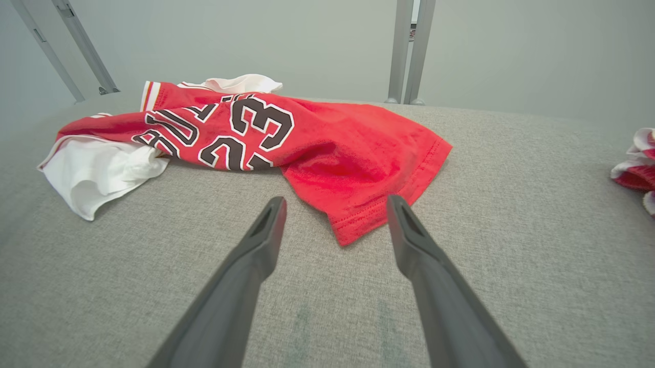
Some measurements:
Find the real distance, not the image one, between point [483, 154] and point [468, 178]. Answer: 5.1 cm
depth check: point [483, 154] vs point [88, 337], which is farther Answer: Point [483, 154]
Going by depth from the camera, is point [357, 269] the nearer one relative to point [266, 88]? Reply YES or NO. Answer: YES
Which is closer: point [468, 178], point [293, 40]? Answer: Point [468, 178]
